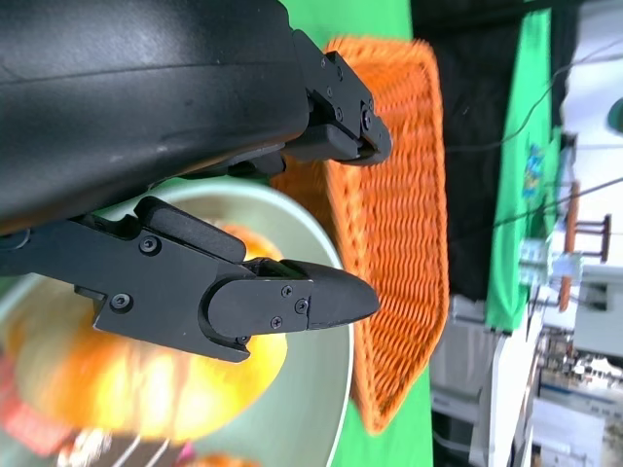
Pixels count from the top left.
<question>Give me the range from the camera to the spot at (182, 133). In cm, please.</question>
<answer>Roughly 6.4cm</answer>
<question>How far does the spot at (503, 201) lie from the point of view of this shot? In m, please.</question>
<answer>Roughly 0.779m</answer>
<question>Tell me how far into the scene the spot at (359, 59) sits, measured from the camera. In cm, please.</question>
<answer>Roughly 23.2cm</answer>
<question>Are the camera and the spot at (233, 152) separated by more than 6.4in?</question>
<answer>No</answer>
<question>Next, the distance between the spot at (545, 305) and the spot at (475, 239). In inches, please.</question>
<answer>Roughly 12.9in</answer>
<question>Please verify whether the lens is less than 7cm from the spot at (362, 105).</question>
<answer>No</answer>
